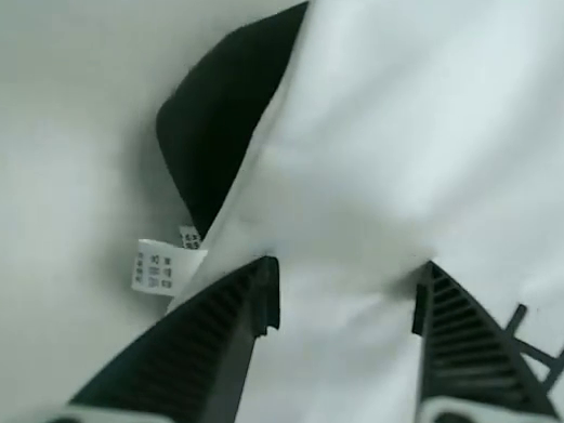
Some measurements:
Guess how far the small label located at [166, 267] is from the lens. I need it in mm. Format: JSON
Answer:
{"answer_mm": 159}
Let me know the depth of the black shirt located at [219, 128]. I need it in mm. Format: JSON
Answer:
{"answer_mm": 140}
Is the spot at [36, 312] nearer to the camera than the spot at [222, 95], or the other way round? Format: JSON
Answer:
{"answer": "spot at [222, 95]"}
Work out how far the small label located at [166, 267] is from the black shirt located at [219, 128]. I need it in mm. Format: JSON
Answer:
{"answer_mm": 50}
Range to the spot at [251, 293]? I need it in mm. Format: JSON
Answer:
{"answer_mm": 118}
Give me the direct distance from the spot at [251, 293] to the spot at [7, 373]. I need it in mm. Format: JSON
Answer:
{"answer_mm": 137}
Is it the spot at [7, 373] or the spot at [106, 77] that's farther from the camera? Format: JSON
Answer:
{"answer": "spot at [7, 373]"}
